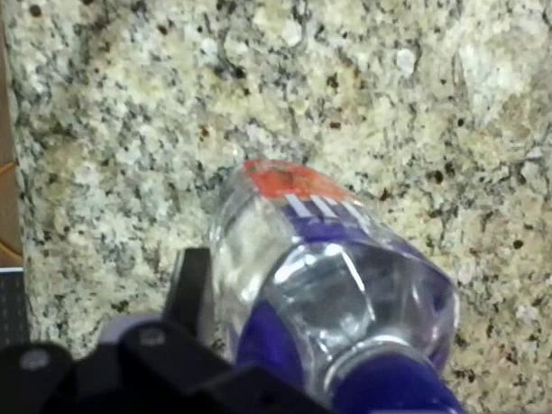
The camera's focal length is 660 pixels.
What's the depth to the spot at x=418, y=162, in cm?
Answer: 32.3
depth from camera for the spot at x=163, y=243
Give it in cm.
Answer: 31.1
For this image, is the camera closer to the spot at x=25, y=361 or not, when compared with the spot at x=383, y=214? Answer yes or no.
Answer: yes
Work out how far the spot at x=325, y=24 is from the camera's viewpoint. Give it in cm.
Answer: 29.7
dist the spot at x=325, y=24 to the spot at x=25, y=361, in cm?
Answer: 22.9
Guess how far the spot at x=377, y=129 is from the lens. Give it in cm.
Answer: 31.4
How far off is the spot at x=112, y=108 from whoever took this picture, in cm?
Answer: 29.0
